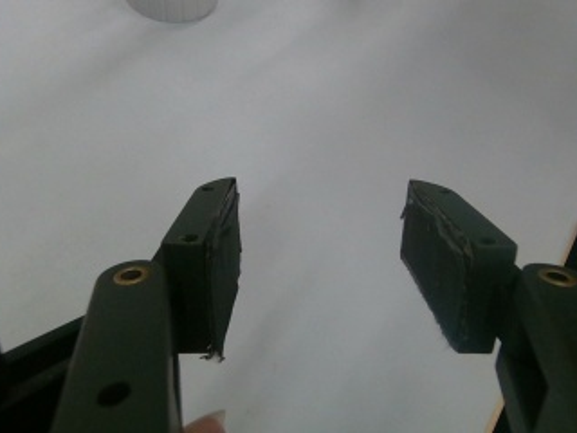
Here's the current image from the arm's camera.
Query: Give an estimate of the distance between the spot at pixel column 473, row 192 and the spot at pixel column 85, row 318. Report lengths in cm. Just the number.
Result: 21
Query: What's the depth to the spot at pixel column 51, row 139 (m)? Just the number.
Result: 0.20
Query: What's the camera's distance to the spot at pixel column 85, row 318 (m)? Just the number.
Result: 0.07
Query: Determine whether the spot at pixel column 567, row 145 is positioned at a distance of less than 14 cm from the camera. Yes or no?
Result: No
